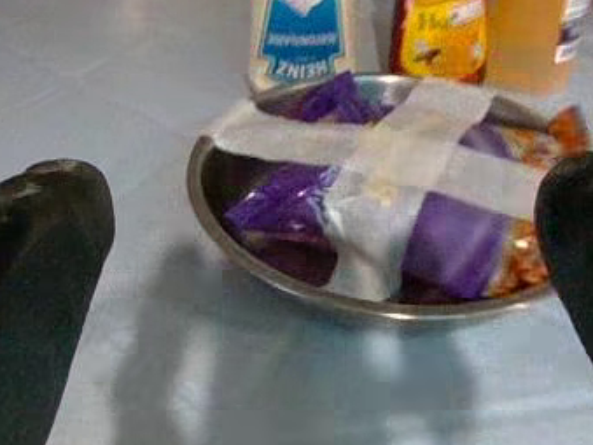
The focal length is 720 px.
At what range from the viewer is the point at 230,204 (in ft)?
0.938

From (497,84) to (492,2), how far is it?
0.152 feet

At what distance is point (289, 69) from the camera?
0.368 metres

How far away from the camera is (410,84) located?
341 mm

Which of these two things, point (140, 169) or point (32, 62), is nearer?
point (140, 169)

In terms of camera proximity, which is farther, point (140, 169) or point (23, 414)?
point (140, 169)

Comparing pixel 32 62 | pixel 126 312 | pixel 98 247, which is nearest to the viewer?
pixel 98 247

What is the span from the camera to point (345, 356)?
251 millimetres

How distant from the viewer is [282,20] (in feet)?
1.156

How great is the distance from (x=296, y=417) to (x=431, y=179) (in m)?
0.100

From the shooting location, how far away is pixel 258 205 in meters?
0.277

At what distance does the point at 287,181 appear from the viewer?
27.8cm

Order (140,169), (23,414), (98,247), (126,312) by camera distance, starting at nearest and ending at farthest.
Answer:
1. (23,414)
2. (98,247)
3. (126,312)
4. (140,169)

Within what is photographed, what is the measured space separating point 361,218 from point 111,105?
196 mm

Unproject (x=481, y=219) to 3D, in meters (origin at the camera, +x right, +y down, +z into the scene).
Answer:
(0.065, -0.001, 0.253)

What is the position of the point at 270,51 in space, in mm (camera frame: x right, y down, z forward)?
(-13, -88, 363)

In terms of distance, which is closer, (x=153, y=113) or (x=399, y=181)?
(x=399, y=181)

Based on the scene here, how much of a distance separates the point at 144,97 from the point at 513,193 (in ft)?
0.737

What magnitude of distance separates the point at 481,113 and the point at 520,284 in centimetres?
10.7

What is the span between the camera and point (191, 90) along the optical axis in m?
0.407

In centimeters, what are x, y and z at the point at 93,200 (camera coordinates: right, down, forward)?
(-2.7, -0.3, 9.6)

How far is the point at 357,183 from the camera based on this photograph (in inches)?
10.61
